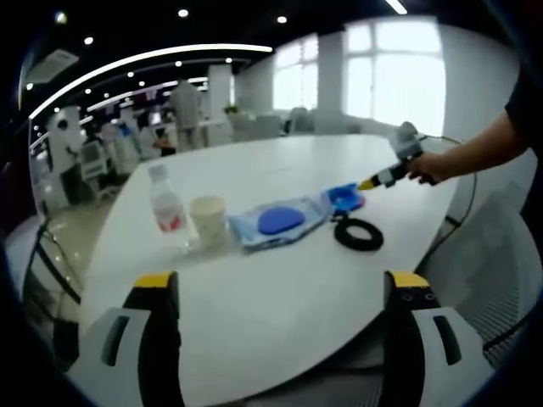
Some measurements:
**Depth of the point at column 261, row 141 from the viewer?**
The depth is 1228mm.

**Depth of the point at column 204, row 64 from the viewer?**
The depth is 4122mm.

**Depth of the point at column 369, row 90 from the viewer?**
The depth is 2162mm.

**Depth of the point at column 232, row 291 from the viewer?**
The depth is 246mm.

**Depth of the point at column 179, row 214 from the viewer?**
The depth is 271mm.

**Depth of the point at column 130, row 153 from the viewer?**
The depth is 2427mm.

